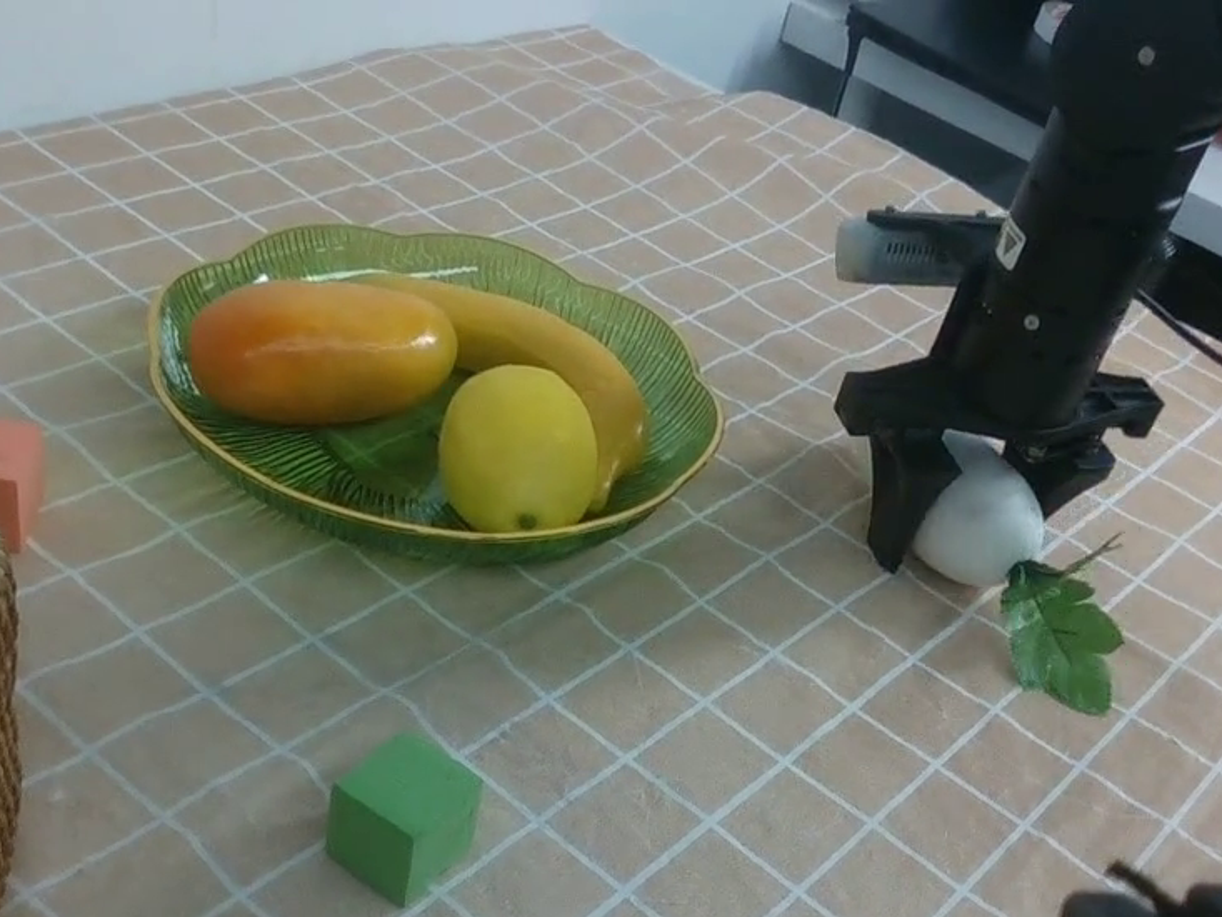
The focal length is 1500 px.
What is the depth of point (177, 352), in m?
0.623
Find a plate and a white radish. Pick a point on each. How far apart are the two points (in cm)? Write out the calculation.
Plate: pixel (345, 477), depth ~ 60.8 cm
White radish: pixel (984, 527), depth ~ 60.8 cm
Difference in the image plane ~ 25.8 cm
Depth difference = 60.8 - 60.8 = 0.0 cm
Distance = sqrt(difference in the image plane**2 + depth difference**2) = sqrt(25.8**2 + 0.0**2) = 25.8 cm
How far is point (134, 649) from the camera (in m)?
0.518
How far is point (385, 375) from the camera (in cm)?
60.2
